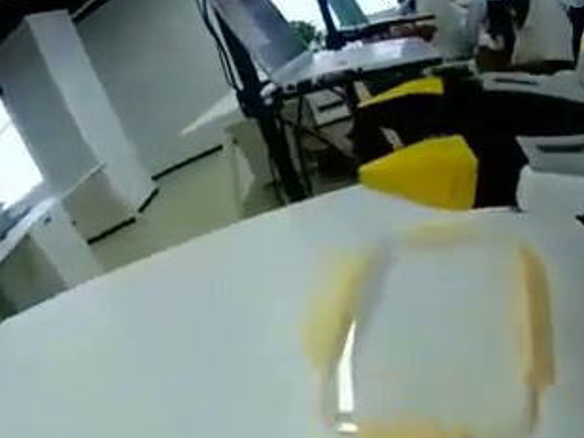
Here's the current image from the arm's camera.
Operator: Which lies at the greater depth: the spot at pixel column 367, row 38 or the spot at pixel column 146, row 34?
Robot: the spot at pixel column 146, row 34
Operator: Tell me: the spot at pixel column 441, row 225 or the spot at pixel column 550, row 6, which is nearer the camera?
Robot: the spot at pixel column 441, row 225
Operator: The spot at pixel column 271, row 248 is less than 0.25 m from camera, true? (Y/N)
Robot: N
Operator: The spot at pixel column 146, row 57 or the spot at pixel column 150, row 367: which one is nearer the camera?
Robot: the spot at pixel column 150, row 367
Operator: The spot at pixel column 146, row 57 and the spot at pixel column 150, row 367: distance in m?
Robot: 4.97 m
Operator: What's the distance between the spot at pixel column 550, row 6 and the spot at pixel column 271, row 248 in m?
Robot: 1.51 m
